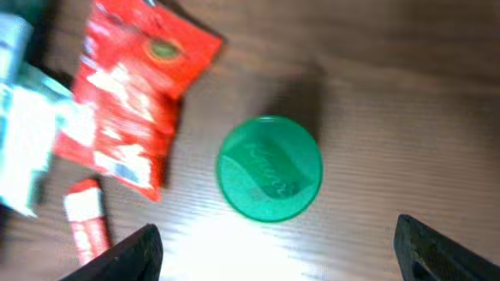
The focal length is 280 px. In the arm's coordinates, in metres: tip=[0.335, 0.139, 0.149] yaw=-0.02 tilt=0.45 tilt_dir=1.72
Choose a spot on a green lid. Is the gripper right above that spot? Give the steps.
Green lid: at (269, 161)
Where the gripper would land: (281, 204)
Offset right in the picture: about -0.007 m
Offset up in the picture: about 0.026 m
Picture right, in the arm's axes = (cos(yaw), sin(yaw)) = (cos(-0.02), sin(-0.02)) = (1.000, -0.020)
Picture up, in the arm's axes = (-sin(yaw), cos(yaw)) = (0.020, 1.000)
Move = offset right * picture right + offset up * picture up = -0.007 * (1.000, -0.020) + 0.026 * (0.020, 1.000) = (-0.006, 0.026) m
Target = tip + move = (0.335, 0.139) + (-0.006, 0.026) = (0.329, 0.165) m
Length of the move = sqrt((-0.006)^2 + 0.026^2) = 0.027 m
Lined up (within 0.02 m)? 0.027 >= 0.02, so no
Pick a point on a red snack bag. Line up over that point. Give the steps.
Red snack bag: at (149, 52)
Where the gripper would land: (281, 204)
Offset right in the picture: about -0.106 m
Offset up in the picture: about 0.108 m
Picture right, in the arm's axes = (cos(yaw), sin(yaw)) = (cos(-0.02), sin(-0.02)) = (1.000, -0.020)
Picture up, in the arm's axes = (-sin(yaw), cos(yaw)) = (0.020, 1.000)
Move = offset right * picture right + offset up * picture up = -0.106 * (1.000, -0.020) + 0.108 * (0.020, 1.000) = (-0.104, 0.110) m
Target = tip + move = (0.335, 0.139) + (-0.104, 0.110) = (0.231, 0.249) m
Length of the move = sqrt((-0.104)^2 + 0.110^2) = 0.151 m
Lined up to begin with (within 0.02 m)? 0.151 >= 0.02, so no
